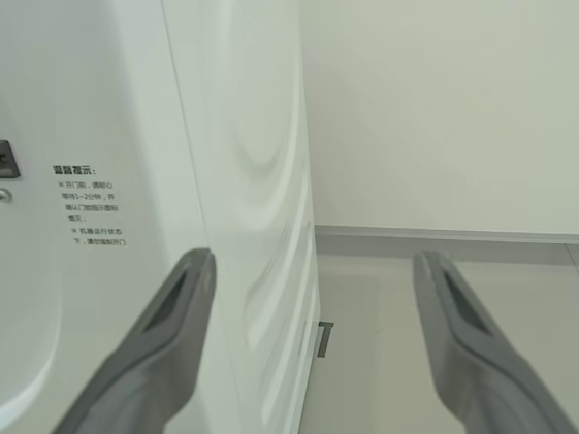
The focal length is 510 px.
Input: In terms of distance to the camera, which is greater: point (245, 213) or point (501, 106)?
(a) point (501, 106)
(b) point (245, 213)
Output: a
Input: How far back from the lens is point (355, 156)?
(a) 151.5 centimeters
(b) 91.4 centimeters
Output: b
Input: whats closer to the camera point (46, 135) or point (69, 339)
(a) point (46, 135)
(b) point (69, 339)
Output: a
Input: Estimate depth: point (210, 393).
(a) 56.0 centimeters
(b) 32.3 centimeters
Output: b
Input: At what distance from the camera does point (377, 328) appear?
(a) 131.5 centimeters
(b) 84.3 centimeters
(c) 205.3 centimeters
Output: b
